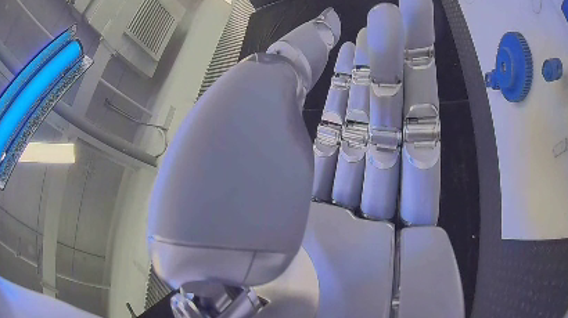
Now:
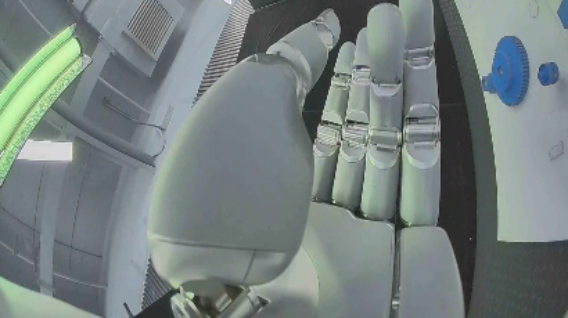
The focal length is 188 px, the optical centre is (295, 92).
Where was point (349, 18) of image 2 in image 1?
[350, 17]
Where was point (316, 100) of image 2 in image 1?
[316, 99]
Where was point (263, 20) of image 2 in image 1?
[264, 19]
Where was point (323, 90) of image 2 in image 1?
[323, 89]
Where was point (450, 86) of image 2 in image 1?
[452, 83]
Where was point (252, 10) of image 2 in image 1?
[253, 9]
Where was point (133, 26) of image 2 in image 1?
[134, 27]
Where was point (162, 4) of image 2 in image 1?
[163, 5]
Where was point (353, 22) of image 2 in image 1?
[354, 21]
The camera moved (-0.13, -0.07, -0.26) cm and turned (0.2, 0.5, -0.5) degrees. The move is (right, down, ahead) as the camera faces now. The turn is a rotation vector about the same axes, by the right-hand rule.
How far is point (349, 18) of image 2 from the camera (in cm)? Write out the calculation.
Match in image 1: (350, 17)
Lens distortion: too large to triangulate
Depth by eye ≈ 92.8 cm
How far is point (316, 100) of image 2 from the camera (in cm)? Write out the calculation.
Match in image 1: (316, 99)
Lens distortion: small
Without the rotation = (316, 99) rotated by (-0.2, -0.5, 0.5) degrees = (314, 100)
Shift in x = 314 - 316 = -2 px, too small to triangulate
Depth by eye ≈ 80.8 cm
